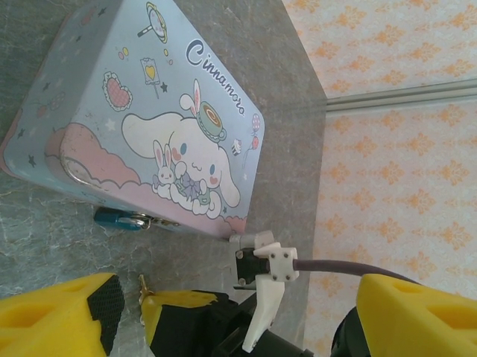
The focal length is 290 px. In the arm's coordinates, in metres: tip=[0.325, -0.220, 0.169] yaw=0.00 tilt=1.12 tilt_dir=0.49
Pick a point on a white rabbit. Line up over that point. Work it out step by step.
White rabbit: pixel (165, 178)
Going straight down, the gripper lands at: (8, 238)
Offset right in the image ≈ 0.053 m
Offset up in the image ≈ 0.034 m
Image right, in the arm's axes = (cos(yaw), sin(yaw)) = (cos(0.00), sin(0.00)) = (1.000, 0.000)
Image up, in the arm's axes = (-sin(yaw), cos(yaw)) = (0.000, 1.000)
Move = offset right * image right + offset up * image up = 0.053 * (1.000, 0.000) + 0.034 * (0.000, 1.000) = (0.053, 0.034) m
Target = tip + move = (0.325, -0.220) + (0.053, 0.034) = (0.378, -0.186) m
Distance to move = sqrt(0.053^2 + 0.034^2) = 0.063 m
Already lined up (within 0.02 m)? 0.063 >= 0.02, so no
